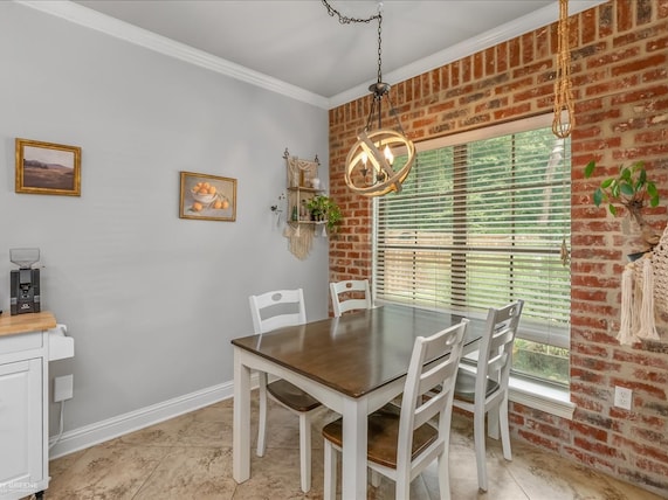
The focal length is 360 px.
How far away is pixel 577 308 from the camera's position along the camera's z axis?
2.05 m

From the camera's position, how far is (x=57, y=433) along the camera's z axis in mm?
2061

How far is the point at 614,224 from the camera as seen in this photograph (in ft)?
6.30

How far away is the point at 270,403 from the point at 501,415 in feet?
5.29

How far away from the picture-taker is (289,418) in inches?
100.0

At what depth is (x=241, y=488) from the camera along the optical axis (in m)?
1.83

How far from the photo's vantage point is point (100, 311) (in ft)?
7.29

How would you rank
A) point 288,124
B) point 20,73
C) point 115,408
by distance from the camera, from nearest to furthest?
point 20,73
point 115,408
point 288,124

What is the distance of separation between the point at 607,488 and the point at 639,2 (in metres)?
2.50

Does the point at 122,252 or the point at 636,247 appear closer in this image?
the point at 636,247

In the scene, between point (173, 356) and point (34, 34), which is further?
point (173, 356)

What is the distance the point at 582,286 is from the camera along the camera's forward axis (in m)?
2.04

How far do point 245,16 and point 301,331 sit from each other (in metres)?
1.97

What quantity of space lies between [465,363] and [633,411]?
0.99m

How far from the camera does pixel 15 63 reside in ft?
6.31

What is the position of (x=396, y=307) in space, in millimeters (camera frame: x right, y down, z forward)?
(464, 437, 2689)

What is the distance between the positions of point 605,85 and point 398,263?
1.78 metres

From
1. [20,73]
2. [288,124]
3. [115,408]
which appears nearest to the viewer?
[20,73]

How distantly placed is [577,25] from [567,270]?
1.40 meters

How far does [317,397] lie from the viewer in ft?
4.67

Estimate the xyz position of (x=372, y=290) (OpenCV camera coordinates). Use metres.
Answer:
(0.35, 0.37, 3.28)

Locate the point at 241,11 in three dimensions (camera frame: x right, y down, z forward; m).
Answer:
(-0.57, -1.46, 2.16)

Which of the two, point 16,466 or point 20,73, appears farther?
point 20,73
